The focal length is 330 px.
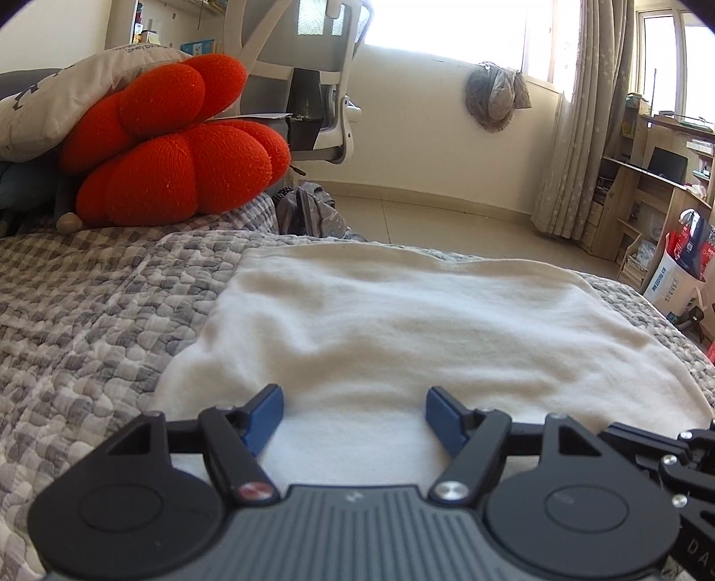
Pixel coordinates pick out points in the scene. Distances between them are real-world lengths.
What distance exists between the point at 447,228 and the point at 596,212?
1.143 m

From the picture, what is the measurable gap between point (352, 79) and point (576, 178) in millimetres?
1591

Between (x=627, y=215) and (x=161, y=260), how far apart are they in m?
2.610

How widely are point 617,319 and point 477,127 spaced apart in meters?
2.111

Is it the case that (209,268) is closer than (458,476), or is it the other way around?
(458,476)

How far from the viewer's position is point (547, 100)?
5.409 feet

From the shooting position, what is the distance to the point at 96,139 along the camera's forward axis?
0.308m

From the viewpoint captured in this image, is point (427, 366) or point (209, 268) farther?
point (209, 268)

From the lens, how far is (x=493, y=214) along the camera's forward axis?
2125 mm

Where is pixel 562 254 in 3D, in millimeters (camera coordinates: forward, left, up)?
(1761, -1309, 372)

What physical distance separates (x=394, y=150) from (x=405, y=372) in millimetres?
2138

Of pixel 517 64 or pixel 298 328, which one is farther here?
pixel 517 64

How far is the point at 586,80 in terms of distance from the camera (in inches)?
51.56

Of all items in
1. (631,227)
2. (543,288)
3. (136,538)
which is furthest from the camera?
(631,227)

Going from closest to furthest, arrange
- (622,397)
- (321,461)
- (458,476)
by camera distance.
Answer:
(458,476) → (321,461) → (622,397)

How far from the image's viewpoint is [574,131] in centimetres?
152.5

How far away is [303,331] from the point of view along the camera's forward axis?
0.186 meters

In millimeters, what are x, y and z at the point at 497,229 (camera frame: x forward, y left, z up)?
(1948, -926, 545)

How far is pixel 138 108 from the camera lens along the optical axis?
31.0 centimetres

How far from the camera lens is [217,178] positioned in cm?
36.9

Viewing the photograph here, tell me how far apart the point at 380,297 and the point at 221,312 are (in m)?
0.101

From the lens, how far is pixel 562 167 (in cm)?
166.6

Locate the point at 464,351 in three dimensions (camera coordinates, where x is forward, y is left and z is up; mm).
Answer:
(176, -62, -20)
